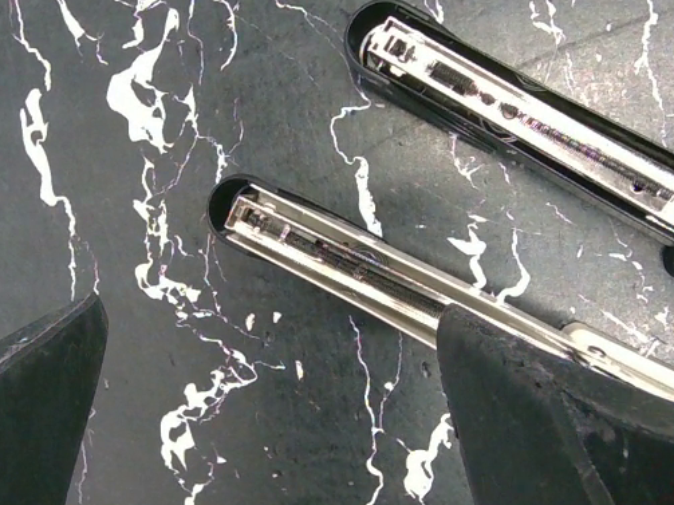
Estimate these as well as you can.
Q1. What is the distance between the camera and the spot at pixel [523, 269]?
1. 8.8 in
2. 68.2 in
3. 34.5 in
4. 17.5 in
A1. 1

Q2. What is the distance between the camera and the spot at pixel [203, 294]?
1. 27.1 in
2. 16.2 in
3. 9.6 in
A2. 3

Q3. What is the distance between the camera and the spot at pixel [50, 405]?
1. 4.3 in
2. 2.0 in
A3. 1

Q4. What is the distance between the camera and the spot at pixel [213, 135]?
1. 9.3 in
2. 19.8 in
A4. 1

Q5. What is the distance between the camera and the spot at pixel [627, 139]?
1. 12.3 in
2. 7.6 in
3. 4.6 in
4. 20.1 in
A5. 2

Q6. What is the distance between the camera and the spot at pixel [241, 121]?
1. 2.6 in
2. 17.2 in
3. 4.9 in
4. 9.2 in
A6. 4

Q7. What is the depth value of the spot at pixel [666, 476]?
1. 2.6 in
2. 7.8 in
3. 4.5 in
4. 1.5 in
A7. 1

